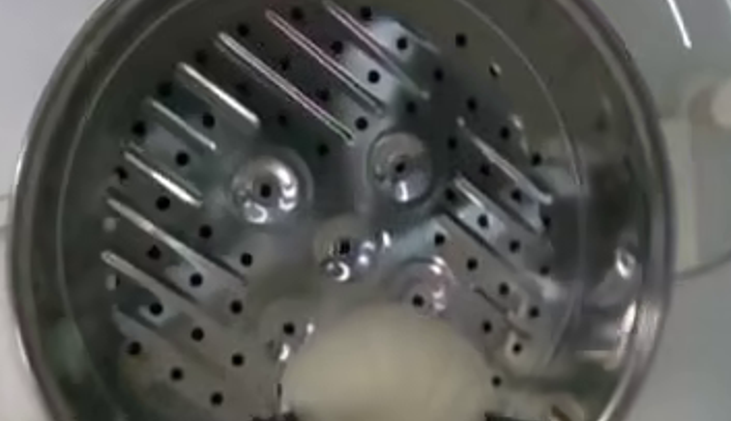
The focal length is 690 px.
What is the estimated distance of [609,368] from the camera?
340mm

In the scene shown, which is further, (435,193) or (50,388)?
(435,193)

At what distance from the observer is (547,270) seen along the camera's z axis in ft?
1.301

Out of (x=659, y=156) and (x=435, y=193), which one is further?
(x=435, y=193)

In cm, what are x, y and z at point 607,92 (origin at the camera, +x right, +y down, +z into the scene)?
(11.6, -5.6, 33.6)

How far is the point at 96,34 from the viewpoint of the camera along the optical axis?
264 millimetres

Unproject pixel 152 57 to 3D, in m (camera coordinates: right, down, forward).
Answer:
(-0.100, -0.071, 0.327)

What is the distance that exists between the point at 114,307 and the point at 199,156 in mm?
85

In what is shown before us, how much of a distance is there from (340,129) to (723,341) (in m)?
0.468

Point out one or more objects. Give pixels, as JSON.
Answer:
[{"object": "held baozi", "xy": [388, 390]}]

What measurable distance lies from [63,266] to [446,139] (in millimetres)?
201

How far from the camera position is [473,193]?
0.381 meters

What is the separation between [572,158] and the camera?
1.289ft

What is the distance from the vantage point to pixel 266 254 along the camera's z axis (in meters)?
0.352

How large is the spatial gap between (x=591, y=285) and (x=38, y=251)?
0.922ft

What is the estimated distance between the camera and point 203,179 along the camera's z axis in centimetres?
34.1

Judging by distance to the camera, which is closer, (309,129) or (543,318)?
(309,129)

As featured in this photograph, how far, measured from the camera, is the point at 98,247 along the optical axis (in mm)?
328
